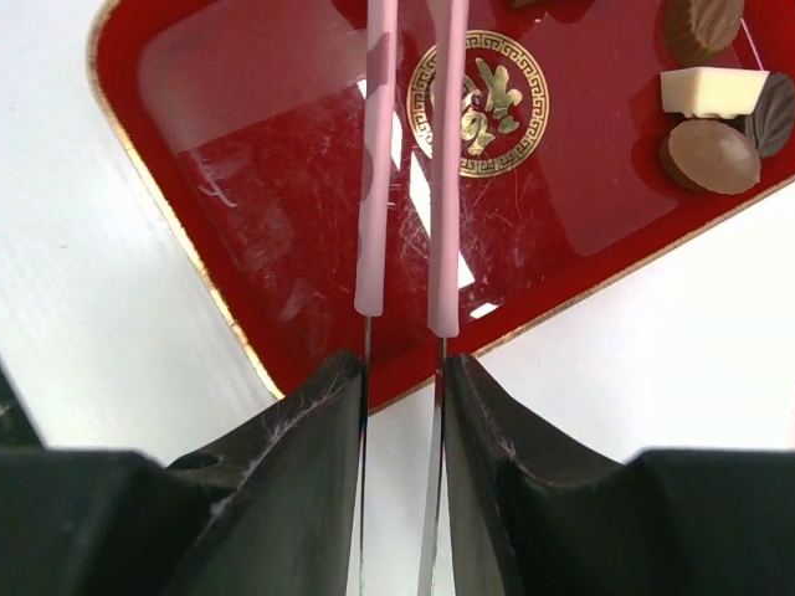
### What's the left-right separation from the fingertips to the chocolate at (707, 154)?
11 centimetres to the right

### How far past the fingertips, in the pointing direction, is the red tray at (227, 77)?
11 centimetres

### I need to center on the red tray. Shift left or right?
left

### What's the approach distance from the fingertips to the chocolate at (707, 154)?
9 centimetres

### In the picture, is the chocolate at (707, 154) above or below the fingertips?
above

